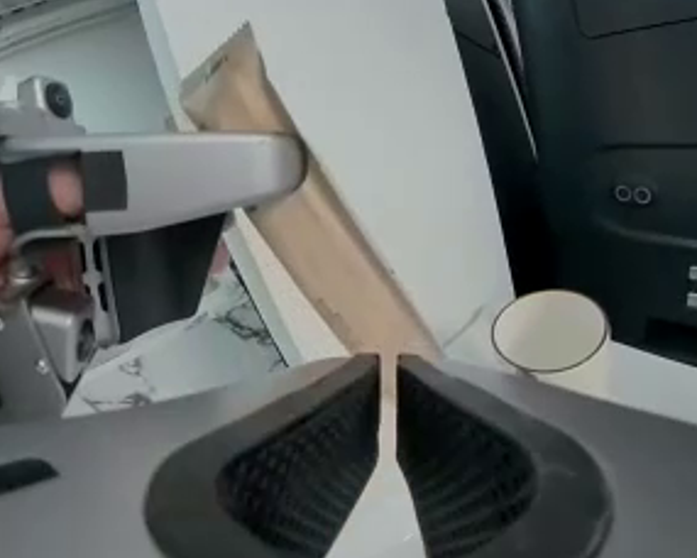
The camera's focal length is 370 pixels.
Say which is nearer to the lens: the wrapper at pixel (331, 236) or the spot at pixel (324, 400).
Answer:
Should be the spot at pixel (324, 400).
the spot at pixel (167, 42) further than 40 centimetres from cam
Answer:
no
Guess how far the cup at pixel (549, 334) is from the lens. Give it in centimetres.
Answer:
That's 22.7 centimetres.
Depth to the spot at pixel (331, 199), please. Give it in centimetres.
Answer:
Roughly 14.4 centimetres from the viewpoint.
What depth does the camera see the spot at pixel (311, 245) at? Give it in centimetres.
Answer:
15.2 centimetres or so.
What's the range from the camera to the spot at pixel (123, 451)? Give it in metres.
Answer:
It's roughly 0.059 metres from the lens.
